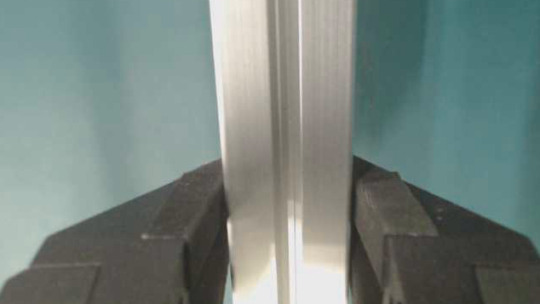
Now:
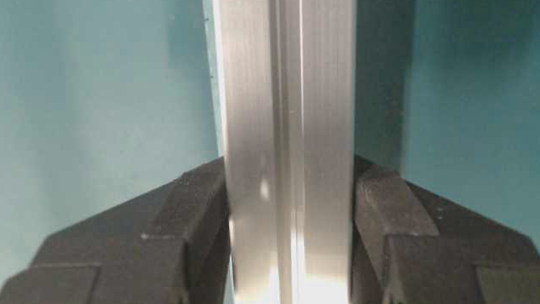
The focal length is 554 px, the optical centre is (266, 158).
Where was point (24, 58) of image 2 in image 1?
[87, 31]
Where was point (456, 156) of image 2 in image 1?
[412, 105]
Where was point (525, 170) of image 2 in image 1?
[465, 116]
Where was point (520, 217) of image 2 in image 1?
[462, 154]
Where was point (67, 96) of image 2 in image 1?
[118, 60]
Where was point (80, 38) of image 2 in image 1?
[129, 16]
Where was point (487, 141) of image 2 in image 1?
[435, 94]
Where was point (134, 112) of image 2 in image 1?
[168, 72]
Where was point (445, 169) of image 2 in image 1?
[404, 115]
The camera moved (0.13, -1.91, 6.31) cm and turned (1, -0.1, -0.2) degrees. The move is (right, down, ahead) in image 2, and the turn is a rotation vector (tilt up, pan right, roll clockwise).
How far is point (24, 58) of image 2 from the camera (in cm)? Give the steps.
Match in image 1: (87, 31)
Lens distortion: small
Corrected for the turn = (87, 31) rotated by (-1, 0.1, 0.2) degrees = (89, 41)
Parallax in x = 89 − 24 = 65 px
Pixels from centre = 89 − 266 = -177 px
Depth = (focal length × move right − pixels from centre × move ahead) ÷ parallax = (554 × 0.13 − (-177) × 6.31) ÷ 65 = (72.02 − (-1116.87)) ÷ 65 = 1188.89 ÷ 65 = 18.3 cm
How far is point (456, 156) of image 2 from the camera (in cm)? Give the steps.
Match in image 1: (412, 105)
Lens distortion: small
Corrected for the turn = (412, 105) rotated by (-1, 0.1, 0.2) degrees = (413, 115)
Parallax in x = 413 − 456 = -43 px
Pixels from centre = 413 − 266 = 147 px
Depth = (focal length × move right − pixels from centre × move ahead) ÷ parallax = (554 × 0.13 − 147 × 6.31) ÷ (-43) = (72.02 − 927.57) ÷ (-43) = -855.55 ÷ (-43) = 19.9 cm
